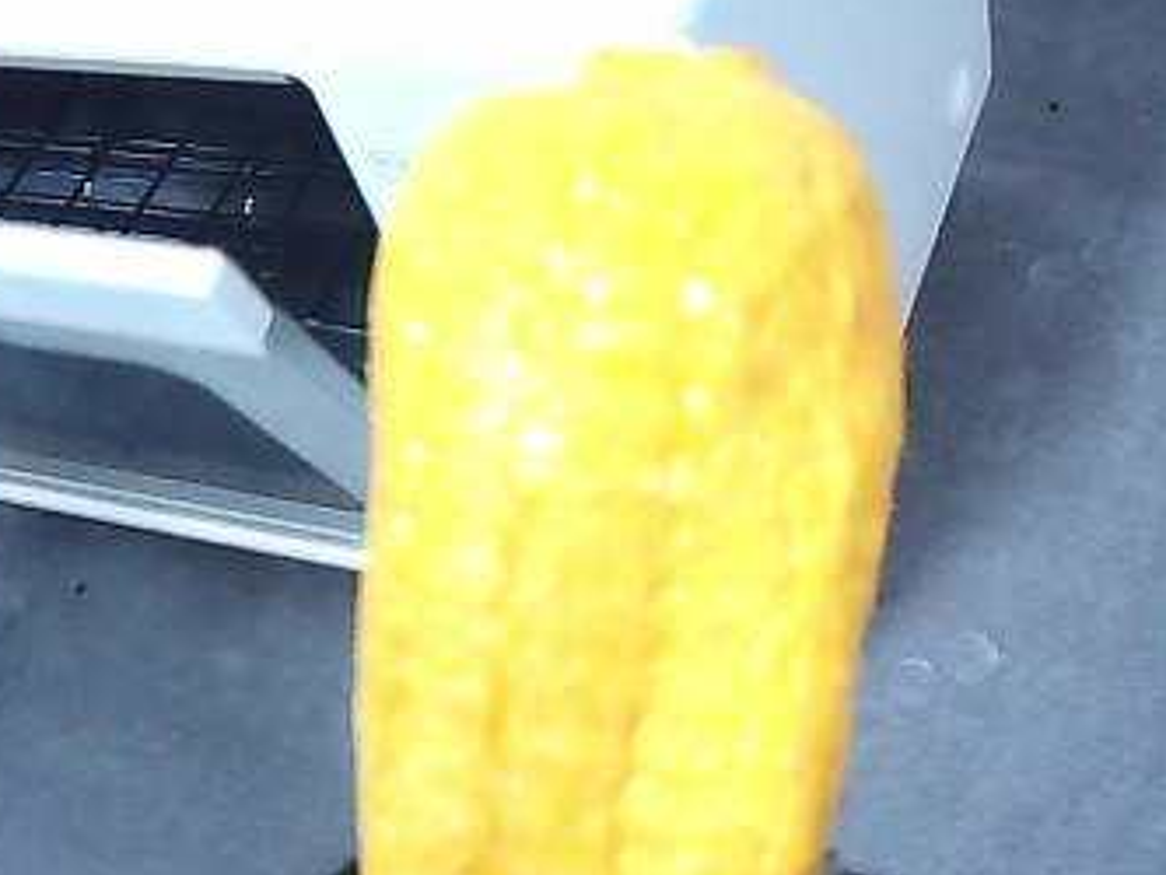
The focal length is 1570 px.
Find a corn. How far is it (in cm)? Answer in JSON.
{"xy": [618, 708], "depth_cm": 9.7}
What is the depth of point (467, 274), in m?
0.09
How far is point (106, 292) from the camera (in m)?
0.24
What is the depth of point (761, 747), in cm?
10.0
